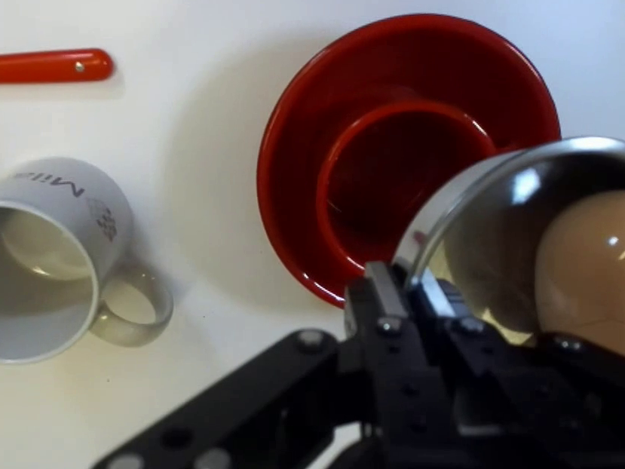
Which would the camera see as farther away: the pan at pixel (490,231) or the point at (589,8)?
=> That would be the point at (589,8).
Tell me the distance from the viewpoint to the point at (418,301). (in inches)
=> Estimated at 6.1 in.
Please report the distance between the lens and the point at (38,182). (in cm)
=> Around 27.0 cm.
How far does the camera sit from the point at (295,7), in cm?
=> Close to 31.0 cm.
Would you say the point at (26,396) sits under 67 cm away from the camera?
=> yep
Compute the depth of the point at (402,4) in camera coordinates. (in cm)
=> It's roughly 31.6 cm from the lens.
